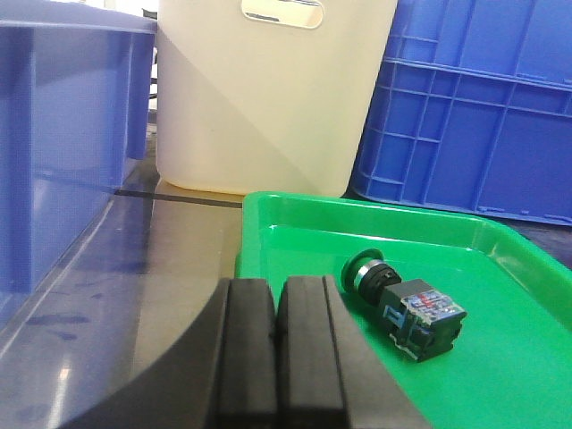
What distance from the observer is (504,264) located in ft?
1.314

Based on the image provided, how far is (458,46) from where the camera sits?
47.2 centimetres

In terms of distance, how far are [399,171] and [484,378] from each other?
11.36 inches

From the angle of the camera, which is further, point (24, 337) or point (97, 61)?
point (97, 61)

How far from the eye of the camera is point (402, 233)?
1.406 ft

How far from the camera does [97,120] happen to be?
1.121 feet

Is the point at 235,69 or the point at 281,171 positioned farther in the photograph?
the point at 281,171

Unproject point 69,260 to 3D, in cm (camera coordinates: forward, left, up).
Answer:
(31.0, 14.3, -4.6)

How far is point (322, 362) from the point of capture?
7.9 cm

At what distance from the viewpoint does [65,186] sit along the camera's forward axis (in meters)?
0.291

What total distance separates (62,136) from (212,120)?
0.191 meters

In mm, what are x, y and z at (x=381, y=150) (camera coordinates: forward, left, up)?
(507, -122, 51)

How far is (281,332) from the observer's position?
9.0cm

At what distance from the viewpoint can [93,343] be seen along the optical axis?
23.8 cm

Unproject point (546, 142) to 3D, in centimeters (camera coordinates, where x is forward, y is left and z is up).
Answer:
(51.4, -31.4, 6.1)

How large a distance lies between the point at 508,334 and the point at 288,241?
0.181 m

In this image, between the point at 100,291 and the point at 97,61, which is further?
the point at 97,61

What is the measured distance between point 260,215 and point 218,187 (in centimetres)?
9.3

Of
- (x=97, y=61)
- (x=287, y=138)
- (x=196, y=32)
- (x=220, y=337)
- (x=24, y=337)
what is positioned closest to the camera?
(x=220, y=337)

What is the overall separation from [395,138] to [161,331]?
34.8cm

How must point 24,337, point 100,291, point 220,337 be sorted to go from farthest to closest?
point 100,291 > point 24,337 > point 220,337

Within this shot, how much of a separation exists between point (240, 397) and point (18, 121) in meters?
0.187

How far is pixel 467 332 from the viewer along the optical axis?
0.302m
